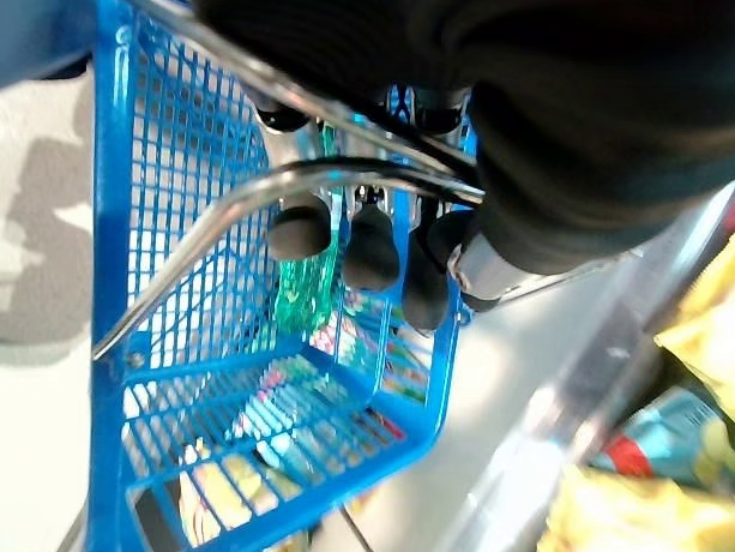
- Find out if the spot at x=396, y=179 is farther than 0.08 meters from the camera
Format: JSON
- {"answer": true}
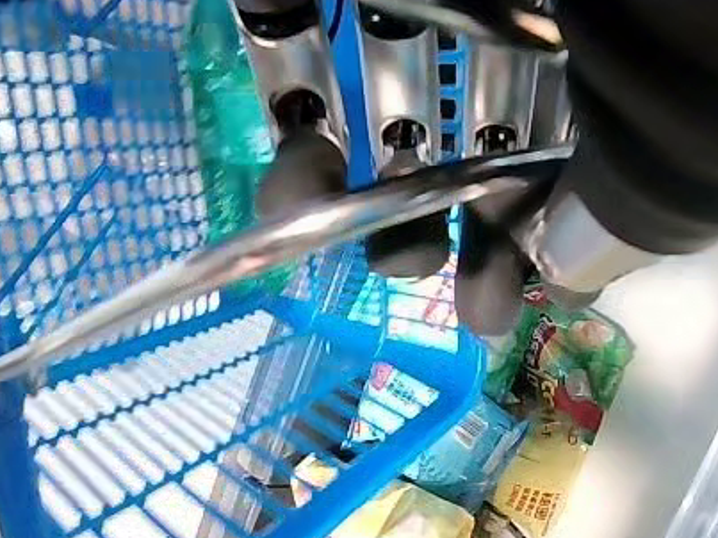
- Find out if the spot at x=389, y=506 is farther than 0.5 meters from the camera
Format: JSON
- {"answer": true}
